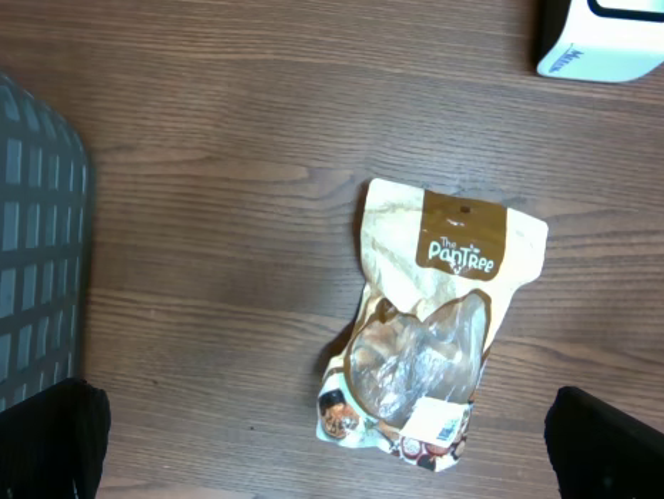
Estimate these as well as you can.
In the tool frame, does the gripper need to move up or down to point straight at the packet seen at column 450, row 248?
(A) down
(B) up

(A)

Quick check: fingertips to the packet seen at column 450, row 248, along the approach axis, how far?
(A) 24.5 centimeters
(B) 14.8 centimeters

(A)

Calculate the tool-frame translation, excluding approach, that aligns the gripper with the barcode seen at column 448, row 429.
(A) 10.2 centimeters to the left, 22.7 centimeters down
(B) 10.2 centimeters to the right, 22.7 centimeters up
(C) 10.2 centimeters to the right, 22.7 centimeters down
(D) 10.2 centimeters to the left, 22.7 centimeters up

(C)

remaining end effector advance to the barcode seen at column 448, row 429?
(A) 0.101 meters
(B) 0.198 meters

(B)

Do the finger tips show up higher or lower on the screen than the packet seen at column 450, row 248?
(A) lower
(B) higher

(A)

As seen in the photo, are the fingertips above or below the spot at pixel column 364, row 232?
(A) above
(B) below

(B)

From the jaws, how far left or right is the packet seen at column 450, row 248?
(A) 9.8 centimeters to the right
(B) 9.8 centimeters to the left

(A)

